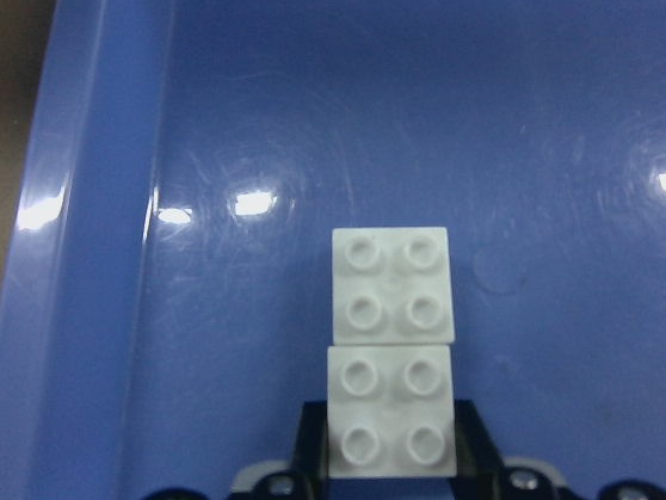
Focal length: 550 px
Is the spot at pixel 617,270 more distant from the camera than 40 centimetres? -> no
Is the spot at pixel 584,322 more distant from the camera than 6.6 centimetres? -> yes
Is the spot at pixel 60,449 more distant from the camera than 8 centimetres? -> yes
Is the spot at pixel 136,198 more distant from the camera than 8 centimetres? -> yes
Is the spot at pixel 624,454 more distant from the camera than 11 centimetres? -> yes
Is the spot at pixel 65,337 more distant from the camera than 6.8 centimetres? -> yes
